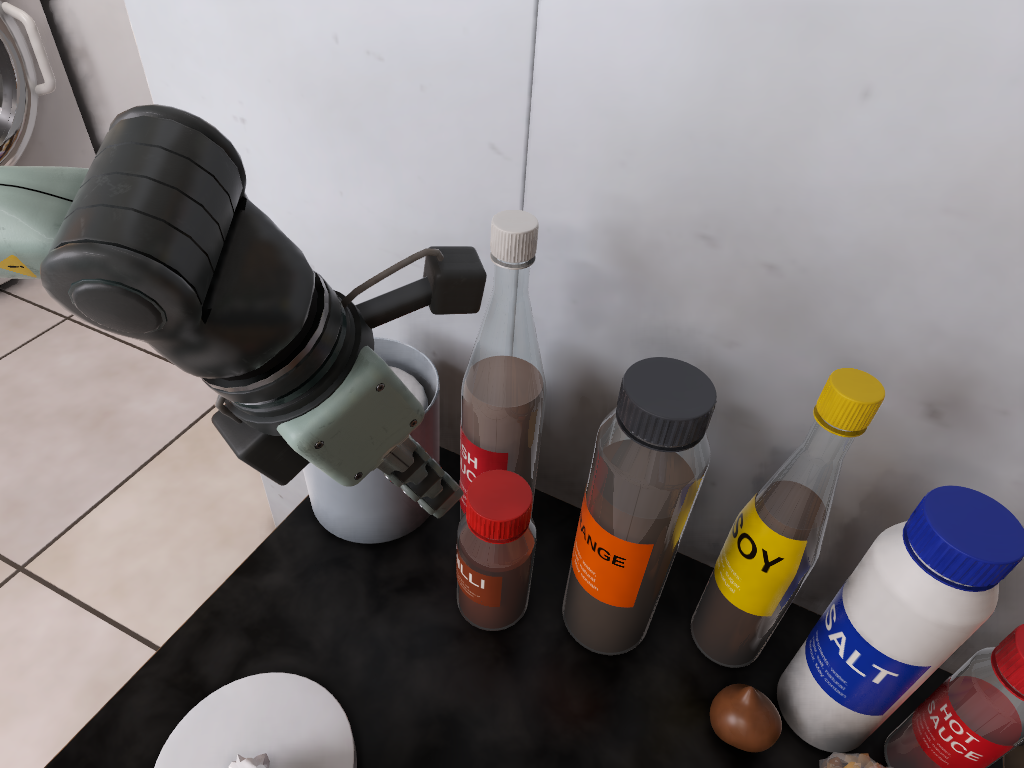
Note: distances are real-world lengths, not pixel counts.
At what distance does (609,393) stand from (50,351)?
1.24 m

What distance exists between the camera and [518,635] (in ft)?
1.85

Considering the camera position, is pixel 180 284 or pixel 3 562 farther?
pixel 3 562

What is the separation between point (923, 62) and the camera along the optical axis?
364 millimetres

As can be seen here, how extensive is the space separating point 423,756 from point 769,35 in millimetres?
514

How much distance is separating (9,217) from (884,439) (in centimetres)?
52.7

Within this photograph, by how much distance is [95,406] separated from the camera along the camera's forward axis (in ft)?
4.11

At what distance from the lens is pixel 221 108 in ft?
1.97

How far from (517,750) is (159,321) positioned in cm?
41.4

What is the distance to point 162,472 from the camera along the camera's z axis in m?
1.15

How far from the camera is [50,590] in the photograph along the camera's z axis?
3.230 feet

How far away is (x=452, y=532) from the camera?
634 millimetres

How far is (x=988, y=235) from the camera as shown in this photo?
1.307 ft

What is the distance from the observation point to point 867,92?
1.255 ft

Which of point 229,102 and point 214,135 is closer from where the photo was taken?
point 214,135

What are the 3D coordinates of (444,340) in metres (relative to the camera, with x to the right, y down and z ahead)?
(-0.063, -0.041, 0.651)

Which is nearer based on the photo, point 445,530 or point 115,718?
point 115,718

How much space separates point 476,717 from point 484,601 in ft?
0.27

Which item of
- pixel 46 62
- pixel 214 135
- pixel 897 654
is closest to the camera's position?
pixel 214 135

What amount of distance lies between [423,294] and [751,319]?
281mm

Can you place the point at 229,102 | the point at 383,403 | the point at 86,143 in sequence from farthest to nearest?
the point at 86,143 > the point at 229,102 > the point at 383,403

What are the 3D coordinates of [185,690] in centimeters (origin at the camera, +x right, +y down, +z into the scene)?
(-24.3, 22.8, 51.7)

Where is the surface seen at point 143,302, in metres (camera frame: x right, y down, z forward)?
(-0.112, -0.025, 0.211)
